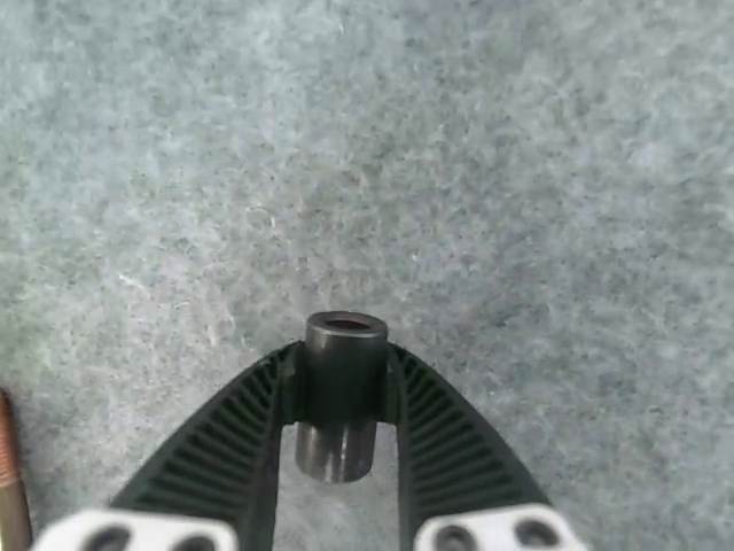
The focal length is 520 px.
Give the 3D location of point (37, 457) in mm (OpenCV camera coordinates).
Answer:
(-109, 58, 164)

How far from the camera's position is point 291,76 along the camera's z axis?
146 mm

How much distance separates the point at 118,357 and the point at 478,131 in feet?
0.410

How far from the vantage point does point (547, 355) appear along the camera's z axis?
134mm

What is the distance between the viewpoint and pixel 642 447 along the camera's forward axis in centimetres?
13.0

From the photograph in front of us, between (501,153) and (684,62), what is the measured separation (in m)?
0.049

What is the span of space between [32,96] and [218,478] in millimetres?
143

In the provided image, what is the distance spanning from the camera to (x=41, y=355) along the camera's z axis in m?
0.163

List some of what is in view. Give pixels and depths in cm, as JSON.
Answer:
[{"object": "black sleeve", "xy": [341, 380], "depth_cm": 11.5}]

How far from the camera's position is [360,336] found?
11.4 cm

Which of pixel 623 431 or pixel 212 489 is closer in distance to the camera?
pixel 212 489

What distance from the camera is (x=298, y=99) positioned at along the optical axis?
0.146 m

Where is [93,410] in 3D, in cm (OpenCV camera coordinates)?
(-8.8, 4.1, 16.0)

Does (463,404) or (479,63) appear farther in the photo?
(479,63)

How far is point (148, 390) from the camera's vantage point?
15.6 centimetres

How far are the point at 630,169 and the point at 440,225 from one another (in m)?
0.049

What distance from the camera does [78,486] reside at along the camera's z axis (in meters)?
0.162

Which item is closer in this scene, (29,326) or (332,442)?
(332,442)
